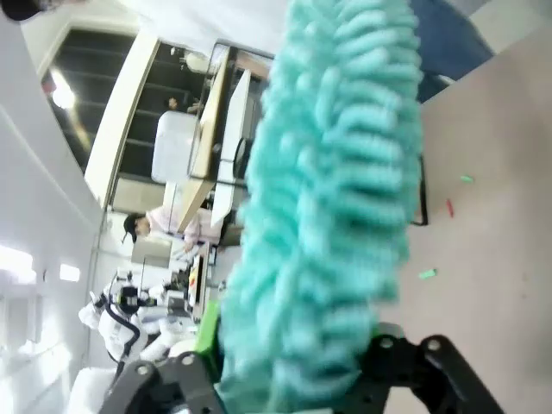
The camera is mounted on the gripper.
Estimate the real-world distance between the spot at 103,152 and the spot at 101,263. Looks like 1.75 m.
The spot at 103,152 is how far from the camera? About 3.96 m from the camera.
Can you tell how far the spot at 97,117 is from the camera? Somewhere near 3.87 m.
Need the closer of the spot at 115,49 and the spot at 461,171 to the camera. The nearer one is the spot at 461,171.
What's the camera depth reading for the spot at 404,276? The camera is 0.46 m from the spot at 404,276.
Please report the distance between the lens and the spot at 101,263. I'd say 4.45 m.
Let me know the depth of the spot at 509,348. Looks like 0.26 m.
Let me check the distance from the spot at 97,117 to the spot at 115,49. Just about 1.07 m.
